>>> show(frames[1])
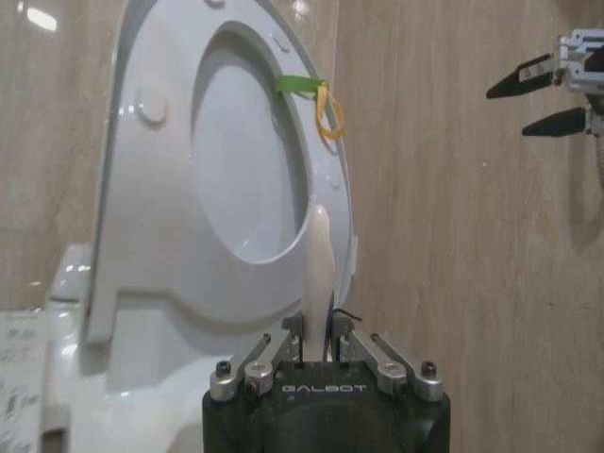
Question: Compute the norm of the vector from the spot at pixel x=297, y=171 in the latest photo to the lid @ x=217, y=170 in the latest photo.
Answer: 14.4 cm

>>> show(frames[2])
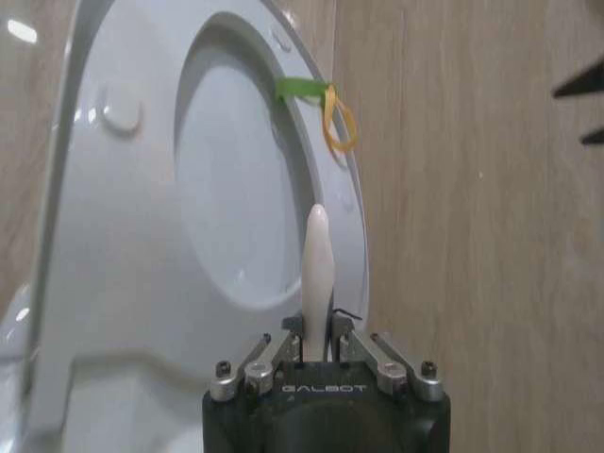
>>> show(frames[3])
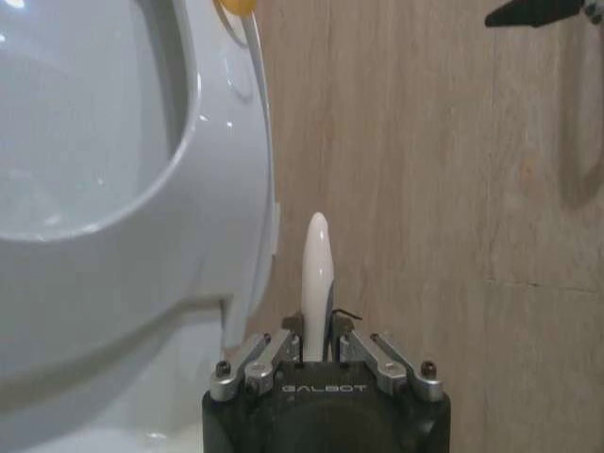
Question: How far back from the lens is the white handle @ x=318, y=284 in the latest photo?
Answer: 18.3 cm

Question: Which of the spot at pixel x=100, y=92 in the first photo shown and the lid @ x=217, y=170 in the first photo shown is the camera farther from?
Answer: The spot at pixel x=100, y=92 in the first photo shown

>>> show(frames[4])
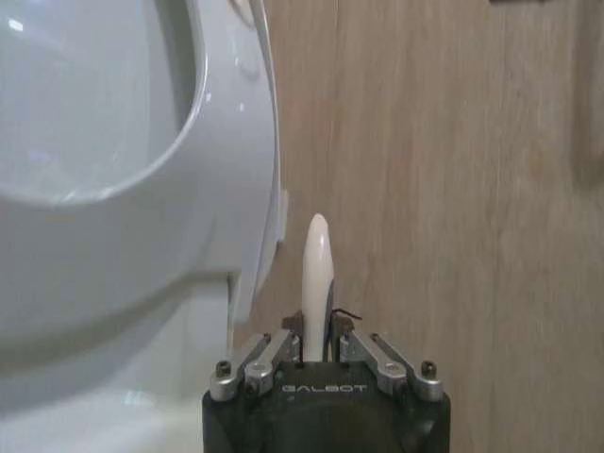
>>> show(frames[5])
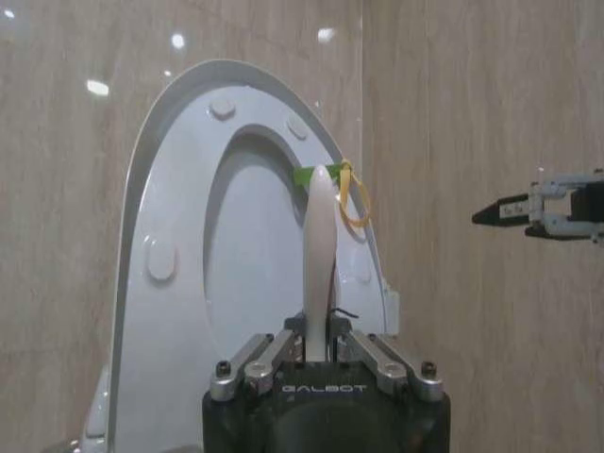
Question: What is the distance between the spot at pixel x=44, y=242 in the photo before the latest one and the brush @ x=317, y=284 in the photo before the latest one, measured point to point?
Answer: 16.4 cm

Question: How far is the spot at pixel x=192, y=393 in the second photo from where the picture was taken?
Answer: 33.0 cm

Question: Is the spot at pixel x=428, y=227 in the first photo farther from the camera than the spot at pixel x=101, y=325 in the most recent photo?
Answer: Yes

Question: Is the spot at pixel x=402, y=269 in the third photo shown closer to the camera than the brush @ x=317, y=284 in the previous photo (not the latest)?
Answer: No

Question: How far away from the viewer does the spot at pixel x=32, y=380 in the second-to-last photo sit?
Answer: 21.0 cm

